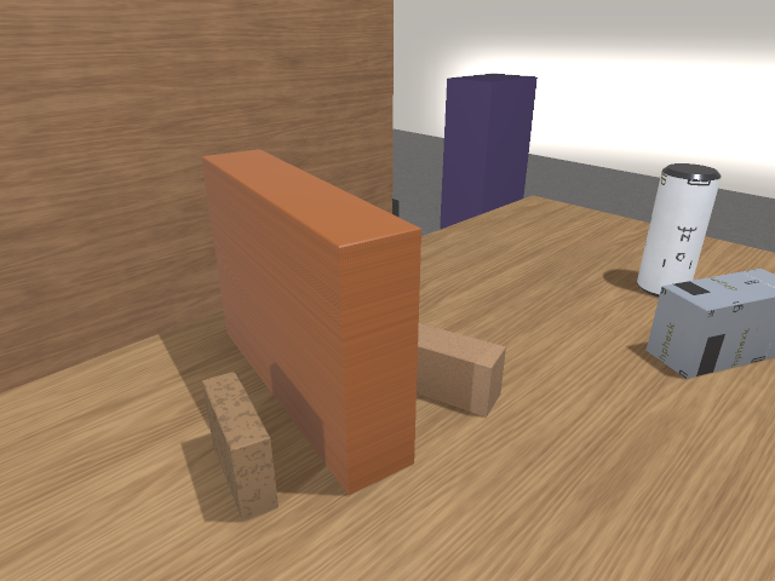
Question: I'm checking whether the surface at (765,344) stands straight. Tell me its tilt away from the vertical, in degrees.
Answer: 0 deg.

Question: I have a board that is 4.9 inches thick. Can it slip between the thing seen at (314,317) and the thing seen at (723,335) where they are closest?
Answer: Yes.

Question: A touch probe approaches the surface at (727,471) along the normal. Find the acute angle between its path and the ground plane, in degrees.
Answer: 90 deg.

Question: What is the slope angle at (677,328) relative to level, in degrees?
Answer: 90 deg.

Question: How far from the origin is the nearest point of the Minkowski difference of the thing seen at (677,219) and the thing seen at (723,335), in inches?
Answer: 2.7 inches.

